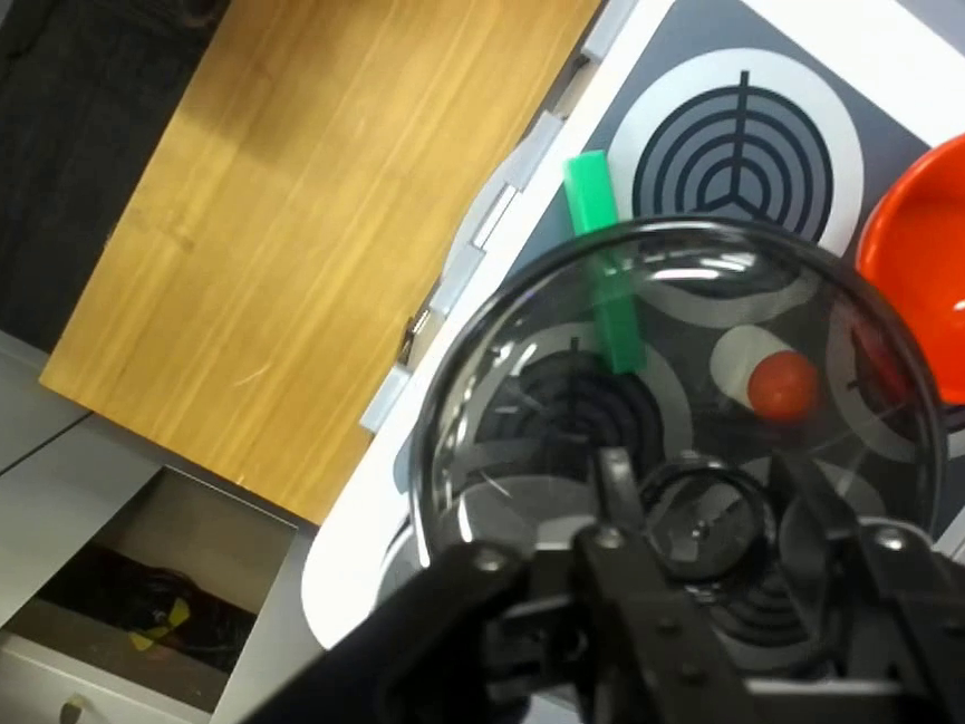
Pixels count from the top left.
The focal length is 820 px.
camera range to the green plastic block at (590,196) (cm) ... 33.0
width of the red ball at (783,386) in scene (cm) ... 1.7
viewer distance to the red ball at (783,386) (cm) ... 19.8
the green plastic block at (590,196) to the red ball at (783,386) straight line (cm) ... 15.9
